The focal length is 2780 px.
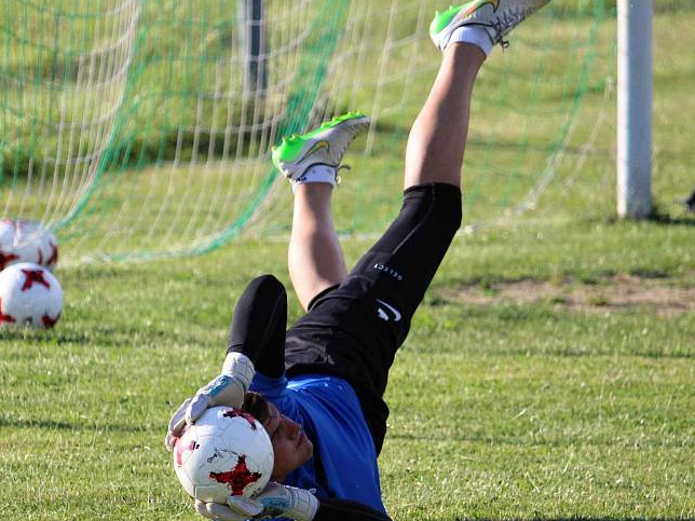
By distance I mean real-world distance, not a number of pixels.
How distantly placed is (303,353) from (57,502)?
1030 millimetres

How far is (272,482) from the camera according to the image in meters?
8.24

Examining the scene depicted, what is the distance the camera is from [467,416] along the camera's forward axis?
1214cm

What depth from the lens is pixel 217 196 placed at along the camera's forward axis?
2746 cm

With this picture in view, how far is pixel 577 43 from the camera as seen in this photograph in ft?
136

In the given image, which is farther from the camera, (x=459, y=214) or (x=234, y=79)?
(x=234, y=79)

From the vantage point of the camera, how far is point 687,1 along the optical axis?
47834 mm

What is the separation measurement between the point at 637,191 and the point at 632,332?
20.2 ft

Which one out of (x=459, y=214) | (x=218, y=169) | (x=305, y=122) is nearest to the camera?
(x=459, y=214)

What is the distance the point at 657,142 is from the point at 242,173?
6.38m

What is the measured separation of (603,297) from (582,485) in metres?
7.44

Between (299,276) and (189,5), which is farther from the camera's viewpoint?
(189,5)

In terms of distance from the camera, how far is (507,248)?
20613 millimetres

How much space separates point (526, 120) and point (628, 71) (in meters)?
15.2

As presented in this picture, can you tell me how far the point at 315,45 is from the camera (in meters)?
28.8

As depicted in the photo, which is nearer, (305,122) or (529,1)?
(529,1)

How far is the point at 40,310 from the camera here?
15.3m

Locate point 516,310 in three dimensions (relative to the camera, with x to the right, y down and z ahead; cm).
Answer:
(102, 30, 1682)

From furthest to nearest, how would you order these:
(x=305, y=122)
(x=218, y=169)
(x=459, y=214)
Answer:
(x=218, y=169), (x=305, y=122), (x=459, y=214)

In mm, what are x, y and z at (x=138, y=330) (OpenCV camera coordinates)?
(-1179, 396, 15732)

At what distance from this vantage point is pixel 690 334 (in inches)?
612

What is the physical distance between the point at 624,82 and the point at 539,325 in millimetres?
5383

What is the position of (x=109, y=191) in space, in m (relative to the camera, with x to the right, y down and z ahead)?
(-2.47, -0.72, 28.88)
